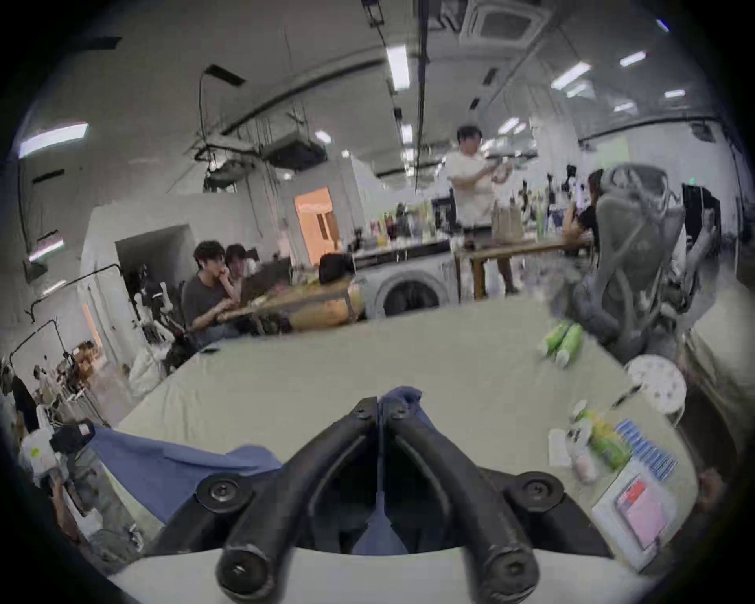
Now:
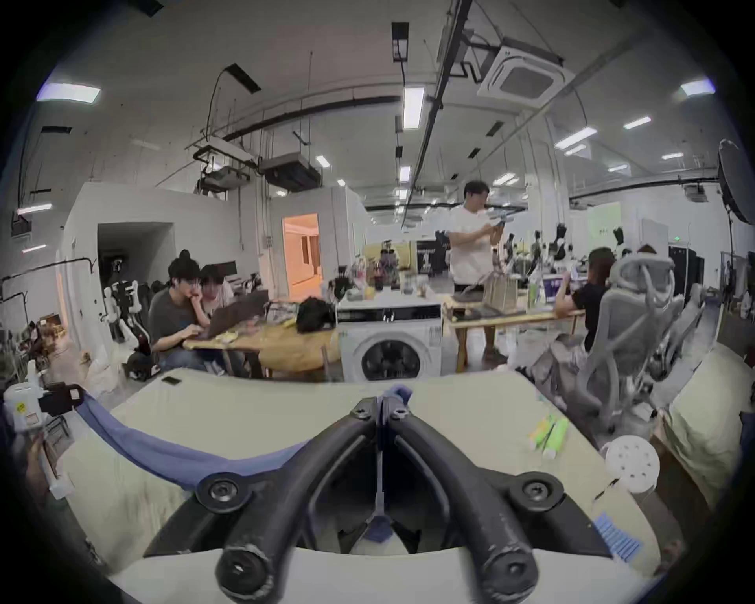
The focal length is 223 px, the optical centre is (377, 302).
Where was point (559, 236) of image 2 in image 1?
[570, 175]
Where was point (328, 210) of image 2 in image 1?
[338, 182]
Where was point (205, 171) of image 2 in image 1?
[209, 170]
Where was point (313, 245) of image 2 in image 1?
[330, 220]
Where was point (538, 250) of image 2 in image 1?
[552, 193]
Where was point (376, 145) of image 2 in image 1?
[373, 110]
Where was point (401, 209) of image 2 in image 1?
[411, 171]
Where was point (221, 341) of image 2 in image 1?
[253, 306]
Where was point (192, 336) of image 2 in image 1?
[225, 309]
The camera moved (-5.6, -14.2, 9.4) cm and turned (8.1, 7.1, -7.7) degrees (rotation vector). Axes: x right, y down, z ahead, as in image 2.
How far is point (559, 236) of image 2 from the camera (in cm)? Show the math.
Match in image 1: (570, 175)
Lens distortion: too large to triangulate
Estimated depth ≈ 285.9 cm
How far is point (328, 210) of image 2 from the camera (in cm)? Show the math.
Match in image 1: (338, 182)
Lens distortion: too large to triangulate
Estimated depth ≈ 567.0 cm
